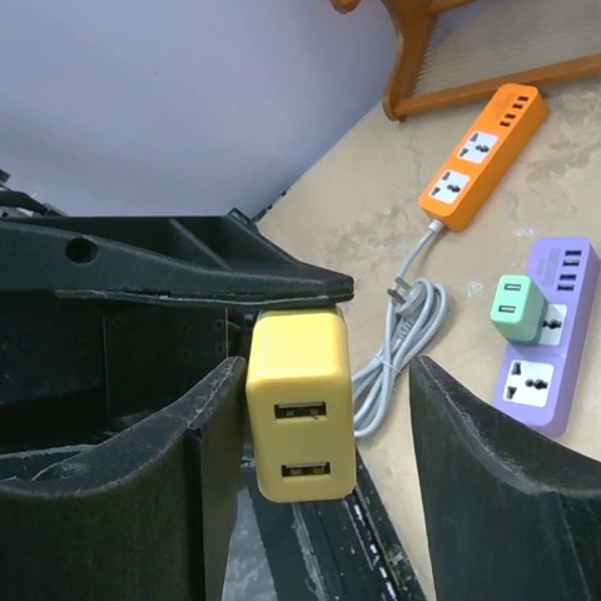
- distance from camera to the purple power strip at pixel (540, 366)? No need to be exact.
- Roughly 41 centimeters.
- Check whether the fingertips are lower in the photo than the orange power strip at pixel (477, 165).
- Yes.
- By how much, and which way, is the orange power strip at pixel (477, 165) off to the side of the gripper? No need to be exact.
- Looks like 14 centimeters to the right.
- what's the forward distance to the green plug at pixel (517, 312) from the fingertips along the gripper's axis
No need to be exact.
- Something like 16 centimeters.
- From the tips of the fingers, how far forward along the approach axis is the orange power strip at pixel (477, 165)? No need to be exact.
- 36 centimeters more.
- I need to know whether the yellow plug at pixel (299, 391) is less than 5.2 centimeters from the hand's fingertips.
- yes
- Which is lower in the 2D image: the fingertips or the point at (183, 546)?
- The point at (183, 546) is lower in the 2D image.
